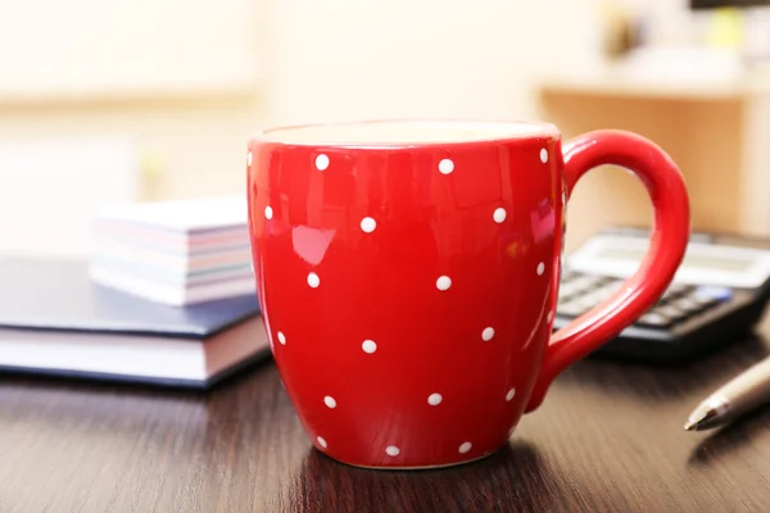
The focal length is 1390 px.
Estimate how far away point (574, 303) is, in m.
0.509
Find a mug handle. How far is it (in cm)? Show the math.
Location: (648, 268)
Endpoints: (533, 409), (651, 142)
Apparent span = √((651 − 533)² + (409 − 142)²) = 292 px
Real span ≈ 8.5 cm
Depth = focal length × real span ÷ apparent span = 1390 × 8.5 ÷ 292 = 40.5 cm
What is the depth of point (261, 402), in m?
0.452
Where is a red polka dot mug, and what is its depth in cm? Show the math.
Location: (431, 275)
Endpoints: (270, 332), (685, 190)
Apparent span = √((685 − 270)² + (332 − 190)²) = 439 px
Real span ≈ 12.1 cm
Depth = focal length × real span ÷ apparent span = 1390 × 12.1 ÷ 439 = 38.3 cm
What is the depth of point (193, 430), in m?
0.428
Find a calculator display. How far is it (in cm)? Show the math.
Location: (687, 259)
Endpoints: (598, 253), (751, 264)
Apparent span = √((751 − 598)² + (264 − 253)²) = 153 px
Real span ≈ 6.2 cm
Depth = focal length × real span ÷ apparent span = 1390 × 6.2 ÷ 153 = 56.3 cm
